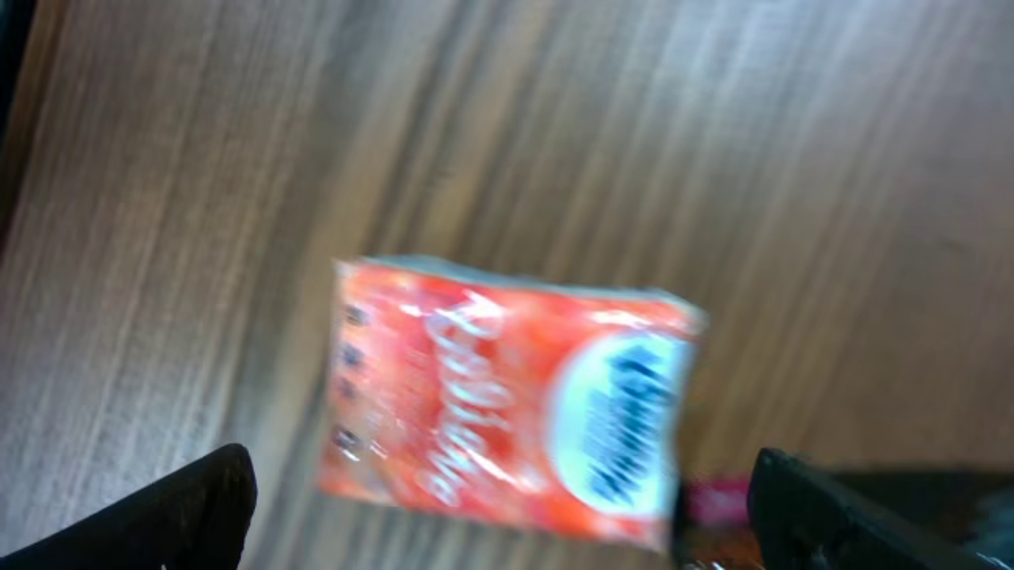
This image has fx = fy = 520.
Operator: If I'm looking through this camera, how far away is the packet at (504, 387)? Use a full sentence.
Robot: Seen from the camera, the packet at (504, 387) lies at a depth of 10.1 cm.
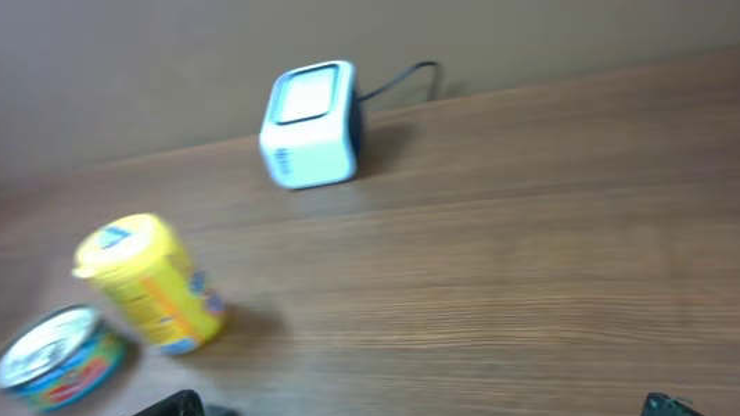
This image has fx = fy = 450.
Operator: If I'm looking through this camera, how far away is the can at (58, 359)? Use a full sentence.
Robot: Seen from the camera, the can at (58, 359) lies at a depth of 30.3 cm.
